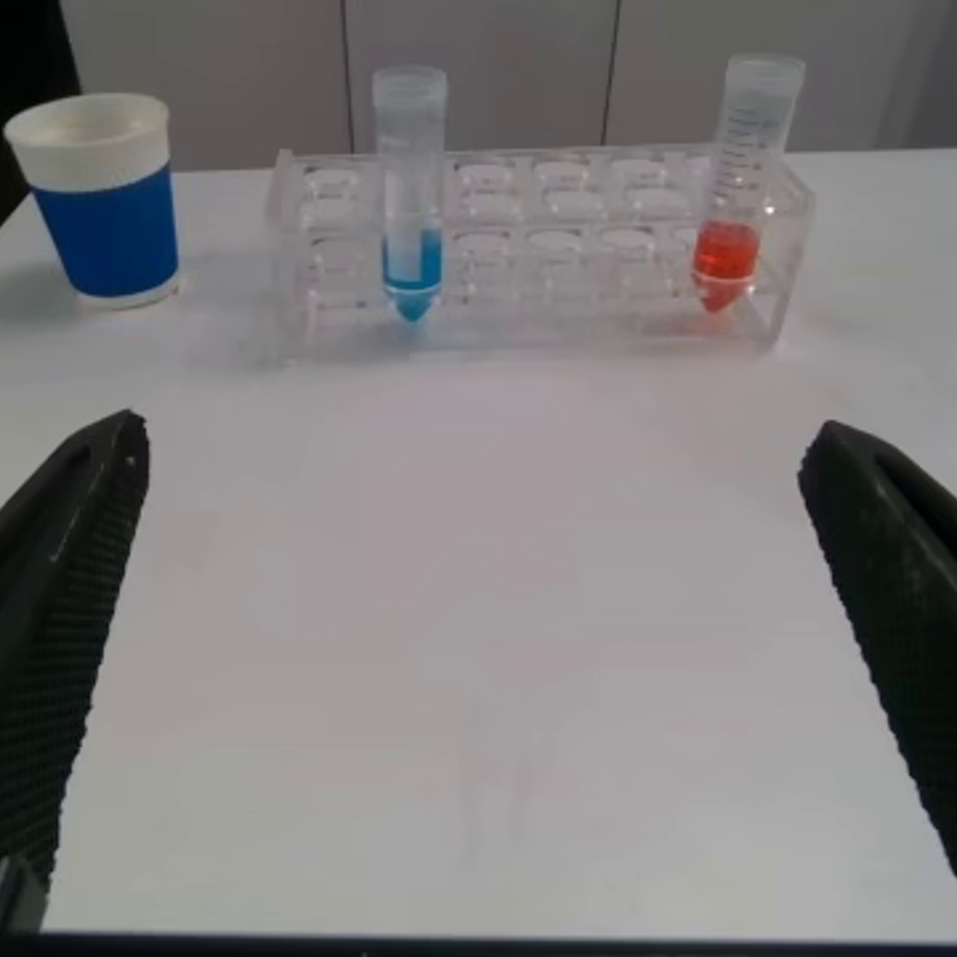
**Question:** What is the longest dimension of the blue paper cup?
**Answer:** 4.2 inches

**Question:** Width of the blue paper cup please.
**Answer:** 2.6 inches

